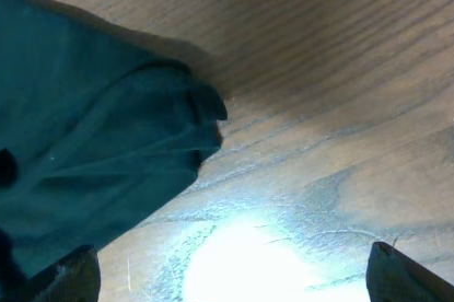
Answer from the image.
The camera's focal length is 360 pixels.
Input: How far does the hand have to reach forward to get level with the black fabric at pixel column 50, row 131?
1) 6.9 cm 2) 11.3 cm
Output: 2) 11.3 cm
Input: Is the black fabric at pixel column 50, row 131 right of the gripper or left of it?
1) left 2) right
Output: 1) left
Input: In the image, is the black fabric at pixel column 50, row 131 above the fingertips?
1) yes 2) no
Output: 1) yes
